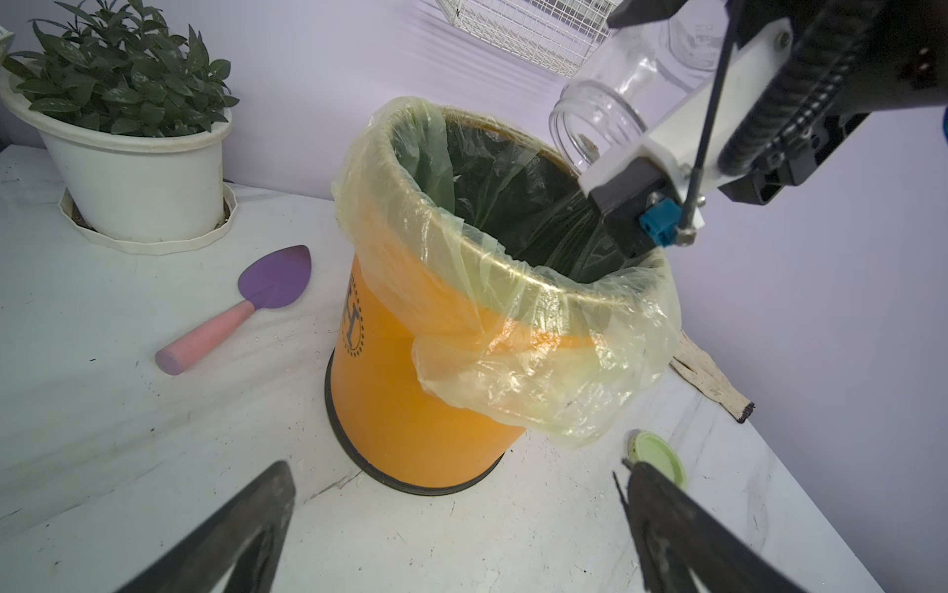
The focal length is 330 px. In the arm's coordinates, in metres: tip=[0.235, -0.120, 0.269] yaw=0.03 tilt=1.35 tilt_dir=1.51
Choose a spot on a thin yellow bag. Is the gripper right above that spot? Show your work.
Thin yellow bag: at (537, 360)
Going straight down, the gripper lands: below the image
Offset right in the image ≈ 0.040 m
Offset up in the image ≈ 0.059 m
Image right, in the arm's axes = (cos(yaw), sin(yaw)) = (cos(0.03), sin(0.03)) = (1.000, 0.030)
Image up, in the arm's axes = (-sin(yaw), cos(yaw)) = (-0.030, 1.000)
Move = offset right × image right + offset up × image up = 0.040 × (1.000, 0.030) + 0.059 × (-0.030, 1.000) = (0.038, 0.060) m
Target = tip + move = (0.235, -0.120) + (0.038, 0.060) = (0.273, -0.060) m
Distance to move = √(0.038² + 0.060²) = 0.071 m
Lined up (within 0.02 m)? 0.071 ≥ 0.02, so no
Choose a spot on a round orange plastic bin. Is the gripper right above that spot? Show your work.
Round orange plastic bin: at (410, 402)
Going straight down, the gripper lands: below the image
Offset right in the image ≈ 0.004 m
Offset up in the image ≈ 0.098 m
Image right, in the arm's axes = (cos(yaw), sin(yaw)) = (cos(0.03), sin(0.03)) = (1.000, 0.030)
Image up, in the arm's axes = (-sin(yaw), cos(yaw)) = (-0.030, 1.000)
Move = offset right × image right + offset up × image up = 0.004 × (1.000, 0.030) + 0.098 × (-0.030, 1.000) = (0.001, 0.098) m
Target = tip + move = (0.235, -0.120) + (0.001, 0.098) = (0.236, -0.022) m
Distance to move = √(0.001² + 0.098²) = 0.098 m
Lined up (within 0.02 m)? 0.098 ≥ 0.02, so no
